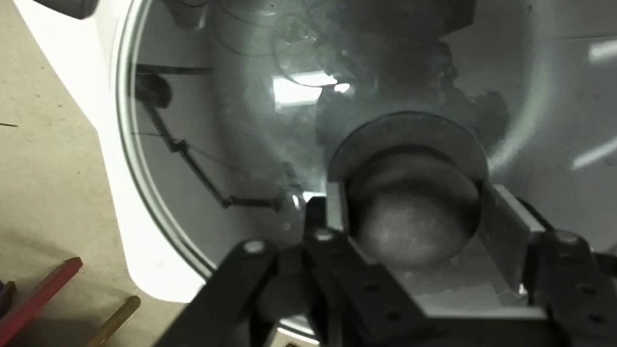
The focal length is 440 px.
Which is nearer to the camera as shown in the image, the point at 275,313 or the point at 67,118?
the point at 275,313

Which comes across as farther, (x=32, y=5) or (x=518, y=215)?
(x=32, y=5)

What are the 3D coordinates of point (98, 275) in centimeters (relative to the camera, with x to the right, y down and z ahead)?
(-72.3, 35.1, 157.9)

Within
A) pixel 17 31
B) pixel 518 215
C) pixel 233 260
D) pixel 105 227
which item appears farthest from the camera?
pixel 105 227

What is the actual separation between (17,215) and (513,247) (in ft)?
5.496

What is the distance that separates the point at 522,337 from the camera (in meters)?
0.090

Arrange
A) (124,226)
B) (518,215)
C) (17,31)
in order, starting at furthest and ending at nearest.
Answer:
(17,31), (124,226), (518,215)

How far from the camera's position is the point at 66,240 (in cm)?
151.1

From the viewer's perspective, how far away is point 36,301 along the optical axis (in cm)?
135.5

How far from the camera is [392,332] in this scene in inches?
3.28

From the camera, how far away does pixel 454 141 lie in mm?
165

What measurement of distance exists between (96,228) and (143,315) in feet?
1.323

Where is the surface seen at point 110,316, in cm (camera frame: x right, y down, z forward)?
(-71.8, 52.0, 167.1)

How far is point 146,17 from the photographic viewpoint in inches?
7.67

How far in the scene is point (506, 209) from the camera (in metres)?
0.142

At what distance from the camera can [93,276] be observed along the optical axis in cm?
158.1

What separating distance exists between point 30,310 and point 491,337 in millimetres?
1539

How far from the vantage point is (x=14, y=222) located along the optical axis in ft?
4.899

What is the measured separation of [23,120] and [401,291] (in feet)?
4.878

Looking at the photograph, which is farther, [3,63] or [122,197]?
[3,63]

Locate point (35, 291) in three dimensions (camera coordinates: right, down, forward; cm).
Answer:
(-81.0, 35.2, 137.7)

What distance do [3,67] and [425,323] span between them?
1.466 m
